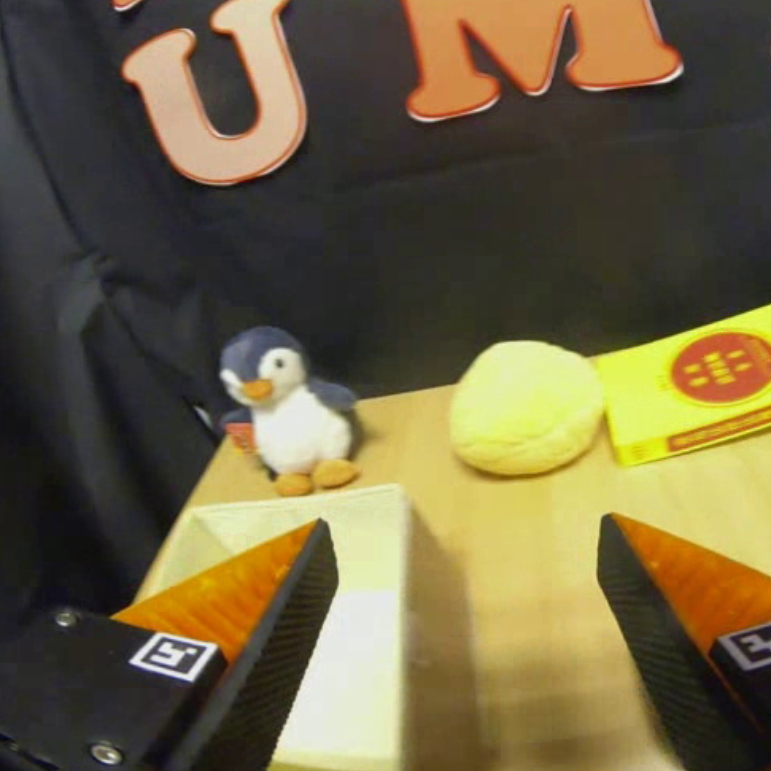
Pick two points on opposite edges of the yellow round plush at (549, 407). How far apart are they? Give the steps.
True span ≈ 15.4 cm
Edges: (450, 407), (603, 407)
Span in pixels = 603 - 450 = 153 px
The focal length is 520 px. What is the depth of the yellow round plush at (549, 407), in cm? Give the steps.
Distance from the camera = focal length · true span / span in pixels = 520 · 15.4 / 153 = 52.3 cm
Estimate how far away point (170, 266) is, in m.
0.826
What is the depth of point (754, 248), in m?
0.689
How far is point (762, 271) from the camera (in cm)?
70.3
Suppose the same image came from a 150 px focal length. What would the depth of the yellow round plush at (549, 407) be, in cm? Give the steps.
Distance from the camera = focal length · true span / span in pixels = 150 · 15.4 / 153 = 15.1 cm
